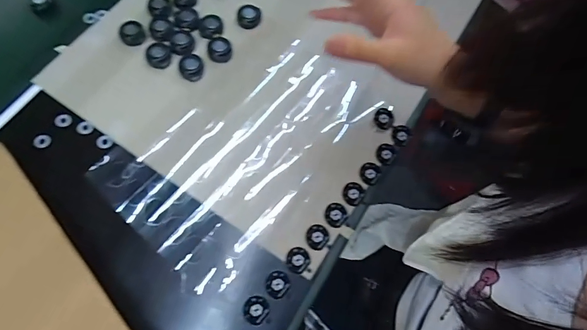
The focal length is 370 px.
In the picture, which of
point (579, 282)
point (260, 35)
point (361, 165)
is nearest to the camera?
point (579, 282)

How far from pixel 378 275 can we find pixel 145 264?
0.279 metres

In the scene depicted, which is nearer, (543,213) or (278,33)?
(543,213)

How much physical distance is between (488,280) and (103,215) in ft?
1.070

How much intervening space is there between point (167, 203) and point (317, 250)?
0.154m

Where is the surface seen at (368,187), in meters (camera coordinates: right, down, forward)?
(0.077, 0.023, 0.386)

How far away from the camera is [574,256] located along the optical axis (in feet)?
0.684

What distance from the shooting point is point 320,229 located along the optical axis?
36.6cm

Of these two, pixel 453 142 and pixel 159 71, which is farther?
pixel 159 71

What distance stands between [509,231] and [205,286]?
244 millimetres

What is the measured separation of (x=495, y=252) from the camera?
9.97 inches

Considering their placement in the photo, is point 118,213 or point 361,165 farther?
point 361,165

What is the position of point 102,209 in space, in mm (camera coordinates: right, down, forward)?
(-185, 43, 348)

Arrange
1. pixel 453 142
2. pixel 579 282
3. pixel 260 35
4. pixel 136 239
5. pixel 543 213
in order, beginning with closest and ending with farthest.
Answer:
pixel 579 282 < pixel 543 213 < pixel 453 142 < pixel 136 239 < pixel 260 35

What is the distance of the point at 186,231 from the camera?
352 millimetres

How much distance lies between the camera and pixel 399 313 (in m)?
0.396

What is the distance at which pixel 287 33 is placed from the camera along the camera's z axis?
44.2 cm

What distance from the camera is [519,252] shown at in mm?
239

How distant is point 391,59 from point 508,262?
15.3 cm

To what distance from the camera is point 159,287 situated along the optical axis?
1.095 feet

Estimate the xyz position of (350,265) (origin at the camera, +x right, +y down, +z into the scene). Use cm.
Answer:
(7.8, 13.7, 51.6)

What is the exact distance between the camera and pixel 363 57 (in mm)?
261

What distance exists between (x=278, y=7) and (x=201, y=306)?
34.6 centimetres
